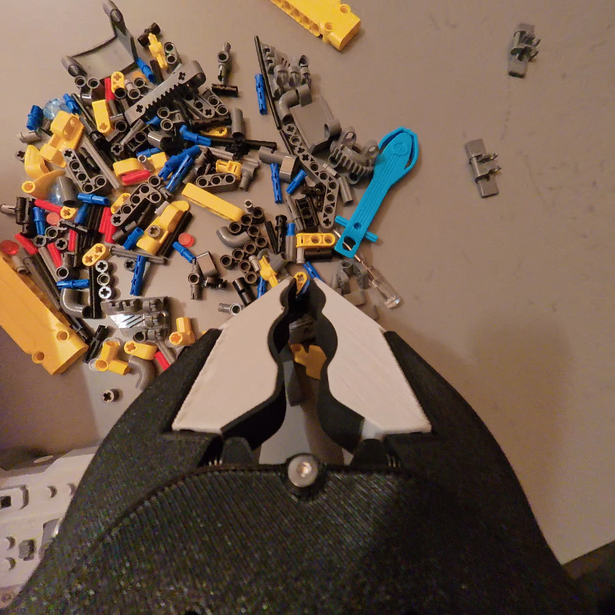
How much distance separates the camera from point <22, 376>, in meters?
0.149 meters
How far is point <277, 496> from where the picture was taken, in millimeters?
48 millimeters
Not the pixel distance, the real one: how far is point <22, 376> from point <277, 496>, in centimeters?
18.8 centimeters
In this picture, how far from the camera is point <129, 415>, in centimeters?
6.7 centimeters
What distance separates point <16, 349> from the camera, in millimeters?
149 millimeters
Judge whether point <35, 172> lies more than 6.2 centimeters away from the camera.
Yes
